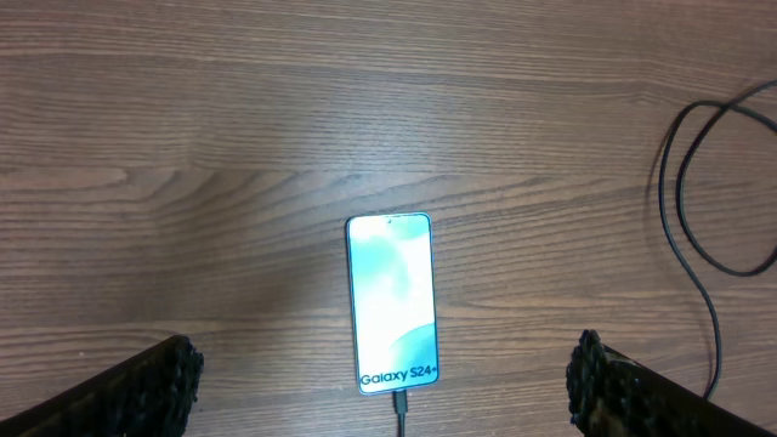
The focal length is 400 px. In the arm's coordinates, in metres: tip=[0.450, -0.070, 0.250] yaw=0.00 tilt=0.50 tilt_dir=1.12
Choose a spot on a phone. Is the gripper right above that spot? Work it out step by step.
Phone: at (390, 238)
Going straight down, the gripper lands at: (320, 254)
Gap right in the picture ≈ 0.060 m
Gap up in the picture ≈ 0.014 m
Picture right, in the arm's axes = (cos(yaw), sin(yaw)) = (cos(0.00), sin(0.00)) = (1.000, 0.000)
Picture up, in the arm's axes = (-sin(yaw), cos(yaw)) = (0.000, 1.000)
Move = gap right × picture right + gap up × picture up = 0.060 × (1.000, 0.000) + 0.014 × (0.000, 1.000) = (0.060, 0.014) m
Goal = tip + move = (0.450, -0.070) + (0.060, 0.014) = (0.510, -0.056) m
Distance to move = √(0.060² + 0.014²) = 0.062 m
Lined up (within 0.02 m)? 0.062 ≥ 0.02, so no
